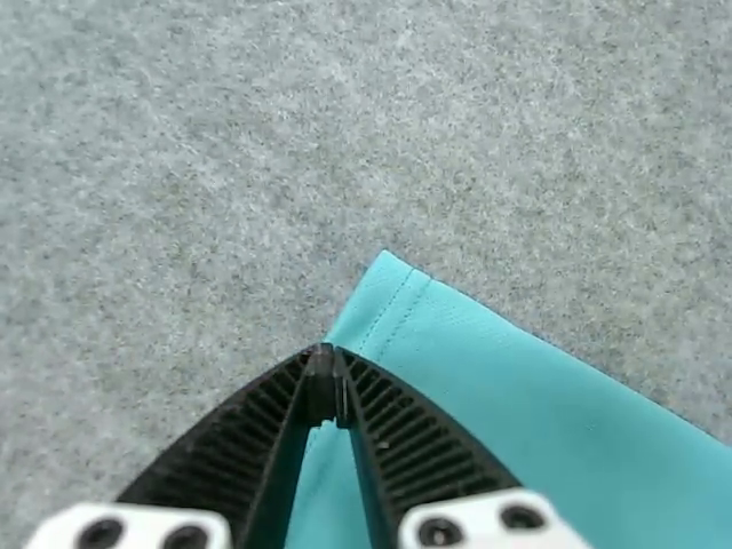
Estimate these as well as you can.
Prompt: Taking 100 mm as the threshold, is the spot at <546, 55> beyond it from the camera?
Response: Yes

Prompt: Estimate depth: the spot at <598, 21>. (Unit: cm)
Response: Roughly 21.0 cm from the viewpoint.

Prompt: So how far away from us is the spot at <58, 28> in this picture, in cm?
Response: Somewhere near 18.0 cm.

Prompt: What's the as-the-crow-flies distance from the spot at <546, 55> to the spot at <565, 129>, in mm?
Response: Roughly 32 mm in a straight line.

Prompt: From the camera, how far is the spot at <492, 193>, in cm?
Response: 18.5 cm.

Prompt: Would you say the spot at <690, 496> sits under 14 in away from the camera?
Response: Yes

